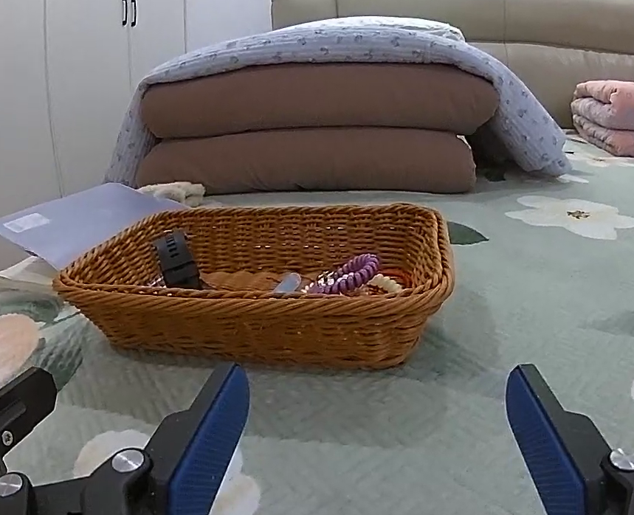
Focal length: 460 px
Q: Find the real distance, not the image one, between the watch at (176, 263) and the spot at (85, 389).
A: 11.5cm
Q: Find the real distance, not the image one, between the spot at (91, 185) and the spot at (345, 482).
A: 158.2cm
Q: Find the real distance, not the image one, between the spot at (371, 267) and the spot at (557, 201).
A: 46.7cm
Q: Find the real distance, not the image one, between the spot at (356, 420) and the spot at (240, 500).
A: 8.0cm
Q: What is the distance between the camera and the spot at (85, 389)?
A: 28.3cm
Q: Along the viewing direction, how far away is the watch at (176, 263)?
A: 29.7cm
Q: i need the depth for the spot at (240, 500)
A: 19.6cm
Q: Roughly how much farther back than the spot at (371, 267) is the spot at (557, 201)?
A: 31.7cm
